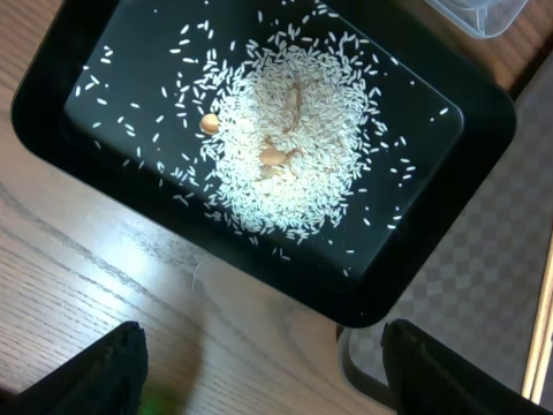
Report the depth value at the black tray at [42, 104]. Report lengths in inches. 8.7 in
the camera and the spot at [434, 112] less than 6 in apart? No
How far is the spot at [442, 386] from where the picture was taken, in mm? 65 mm
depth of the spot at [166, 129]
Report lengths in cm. 25.4 cm
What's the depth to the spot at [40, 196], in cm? 25.5 cm
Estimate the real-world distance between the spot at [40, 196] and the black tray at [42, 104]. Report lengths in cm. 6.8 cm
